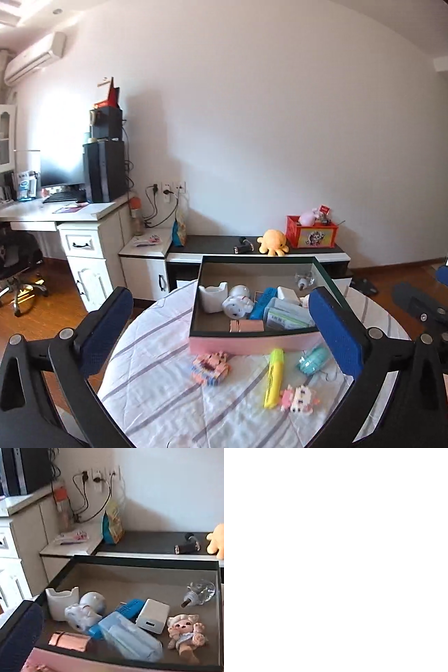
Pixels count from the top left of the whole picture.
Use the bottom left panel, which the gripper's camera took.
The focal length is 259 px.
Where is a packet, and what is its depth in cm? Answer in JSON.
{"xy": [131, 639], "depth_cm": 28.8}
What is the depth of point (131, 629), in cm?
30.0
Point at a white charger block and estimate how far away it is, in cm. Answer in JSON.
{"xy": [152, 612], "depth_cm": 36.6}
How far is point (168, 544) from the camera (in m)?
1.357
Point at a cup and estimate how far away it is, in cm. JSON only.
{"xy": [62, 602], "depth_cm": 37.9}
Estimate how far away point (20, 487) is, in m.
1.228
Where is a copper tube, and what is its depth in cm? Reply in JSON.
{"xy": [69, 640], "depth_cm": 30.0}
